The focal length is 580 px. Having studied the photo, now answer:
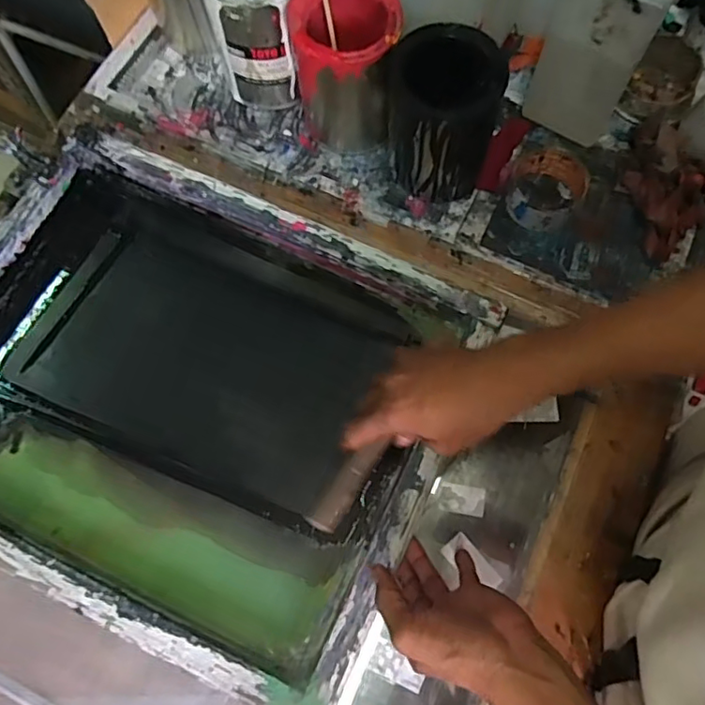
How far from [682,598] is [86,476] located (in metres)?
0.480

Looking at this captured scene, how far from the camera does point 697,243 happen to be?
23.20 inches

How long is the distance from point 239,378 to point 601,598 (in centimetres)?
38.5

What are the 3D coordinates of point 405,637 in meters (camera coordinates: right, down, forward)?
(0.036, 0.190, 0.389)

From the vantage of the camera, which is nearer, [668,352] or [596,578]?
[668,352]

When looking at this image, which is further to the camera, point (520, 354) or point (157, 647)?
point (157, 647)

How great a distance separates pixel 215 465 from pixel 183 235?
241mm

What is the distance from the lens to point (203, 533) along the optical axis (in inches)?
20.65

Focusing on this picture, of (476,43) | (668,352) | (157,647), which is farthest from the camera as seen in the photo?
(476,43)

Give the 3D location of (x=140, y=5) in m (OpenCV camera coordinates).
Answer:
(-0.241, -0.396, 0.662)

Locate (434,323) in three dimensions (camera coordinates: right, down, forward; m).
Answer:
(0.082, -0.029, 0.569)

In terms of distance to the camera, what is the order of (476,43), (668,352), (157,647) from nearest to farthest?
(668,352) → (157,647) → (476,43)

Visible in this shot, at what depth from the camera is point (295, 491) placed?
530 millimetres

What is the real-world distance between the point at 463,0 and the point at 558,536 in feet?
1.622

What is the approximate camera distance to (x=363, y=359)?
55.4 centimetres

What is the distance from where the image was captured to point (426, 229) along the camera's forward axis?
61.0 centimetres

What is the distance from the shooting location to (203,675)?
45.9 centimetres

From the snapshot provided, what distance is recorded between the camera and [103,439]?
550mm

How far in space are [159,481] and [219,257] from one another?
0.226m

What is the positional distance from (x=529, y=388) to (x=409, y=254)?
275mm

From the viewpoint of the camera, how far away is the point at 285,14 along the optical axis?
54.7cm

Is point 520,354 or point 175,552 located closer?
point 520,354

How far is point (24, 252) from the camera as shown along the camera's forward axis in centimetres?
60.1
